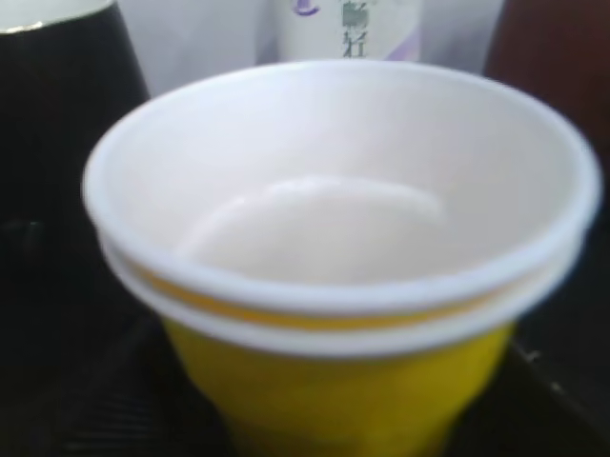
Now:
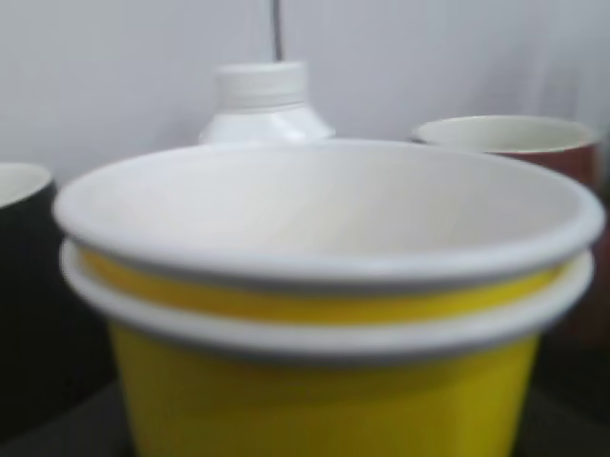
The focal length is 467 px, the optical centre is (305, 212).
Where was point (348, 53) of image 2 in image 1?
out of view
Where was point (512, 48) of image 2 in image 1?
out of view
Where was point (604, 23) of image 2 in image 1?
out of view
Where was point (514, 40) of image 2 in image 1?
out of view
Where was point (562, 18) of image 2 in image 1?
out of view
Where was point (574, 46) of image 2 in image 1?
out of view
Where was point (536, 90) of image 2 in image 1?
out of view
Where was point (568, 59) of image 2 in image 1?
out of view
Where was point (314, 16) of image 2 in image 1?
out of view
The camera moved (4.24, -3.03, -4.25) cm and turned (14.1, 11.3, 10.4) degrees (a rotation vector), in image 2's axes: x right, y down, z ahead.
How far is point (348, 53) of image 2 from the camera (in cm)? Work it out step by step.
In image 1: out of view, so can't triangulate
Depth by eye ≈ 32.8 cm
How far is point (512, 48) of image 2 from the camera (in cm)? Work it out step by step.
In image 1: out of view, so can't triangulate
Depth by eye ≈ 40.0 cm
